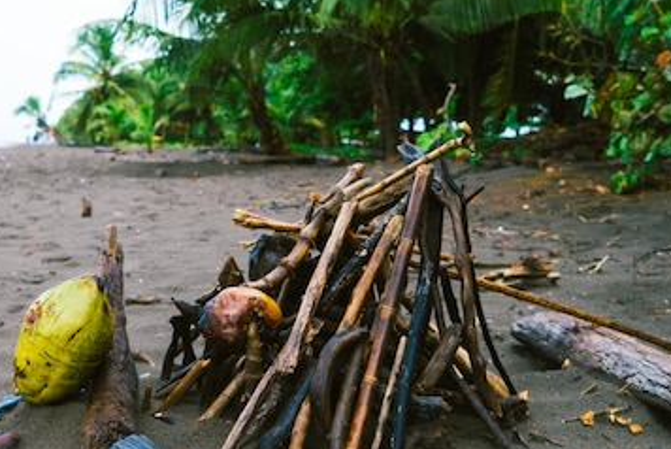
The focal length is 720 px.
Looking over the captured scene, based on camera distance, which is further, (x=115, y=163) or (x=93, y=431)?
(x=115, y=163)

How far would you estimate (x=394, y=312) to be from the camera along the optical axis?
188cm

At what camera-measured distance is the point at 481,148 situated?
1059 centimetres

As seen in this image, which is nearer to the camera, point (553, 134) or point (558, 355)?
point (558, 355)

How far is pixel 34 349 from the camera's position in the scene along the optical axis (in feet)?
6.77

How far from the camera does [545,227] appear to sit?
566cm

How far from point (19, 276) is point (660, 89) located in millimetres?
4786

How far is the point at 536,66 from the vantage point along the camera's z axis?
12668mm

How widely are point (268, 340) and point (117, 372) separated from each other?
1.64ft

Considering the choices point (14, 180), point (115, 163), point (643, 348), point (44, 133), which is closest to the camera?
point (643, 348)

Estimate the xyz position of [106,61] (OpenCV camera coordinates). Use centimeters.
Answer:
(-857, -608, 2667)

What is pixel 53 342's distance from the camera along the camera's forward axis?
204cm

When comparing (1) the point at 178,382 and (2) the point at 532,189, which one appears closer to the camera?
(1) the point at 178,382

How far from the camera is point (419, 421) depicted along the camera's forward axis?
6.10ft

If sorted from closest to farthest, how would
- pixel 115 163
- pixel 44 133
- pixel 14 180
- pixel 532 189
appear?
pixel 532 189 < pixel 14 180 < pixel 115 163 < pixel 44 133

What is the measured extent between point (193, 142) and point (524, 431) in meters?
20.2

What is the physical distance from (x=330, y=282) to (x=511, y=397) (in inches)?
24.9

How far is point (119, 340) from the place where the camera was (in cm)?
223

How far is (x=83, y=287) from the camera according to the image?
2.11m

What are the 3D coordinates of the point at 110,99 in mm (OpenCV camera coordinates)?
(-8505, -4717, 26851)

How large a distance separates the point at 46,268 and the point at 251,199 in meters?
3.36

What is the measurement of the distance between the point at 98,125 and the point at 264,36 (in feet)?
53.3

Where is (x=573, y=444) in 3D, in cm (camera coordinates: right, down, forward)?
(67, 62, 208)
